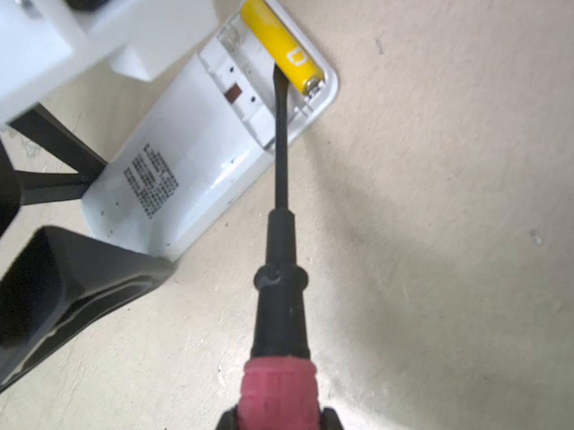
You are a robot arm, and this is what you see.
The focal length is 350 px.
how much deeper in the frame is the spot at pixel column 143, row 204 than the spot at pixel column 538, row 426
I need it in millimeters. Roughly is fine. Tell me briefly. Estimated 44 millimeters.
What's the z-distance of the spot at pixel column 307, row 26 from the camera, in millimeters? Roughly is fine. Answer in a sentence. I'd say 144 millimeters.
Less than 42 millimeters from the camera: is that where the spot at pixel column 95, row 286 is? No.
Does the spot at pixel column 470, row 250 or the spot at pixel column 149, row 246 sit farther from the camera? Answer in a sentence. The spot at pixel column 149, row 246 is further away.
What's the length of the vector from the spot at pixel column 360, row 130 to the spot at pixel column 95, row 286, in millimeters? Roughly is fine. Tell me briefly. About 101 millimeters, straight-line.
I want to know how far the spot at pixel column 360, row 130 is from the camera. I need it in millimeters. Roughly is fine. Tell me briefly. About 134 millimeters.
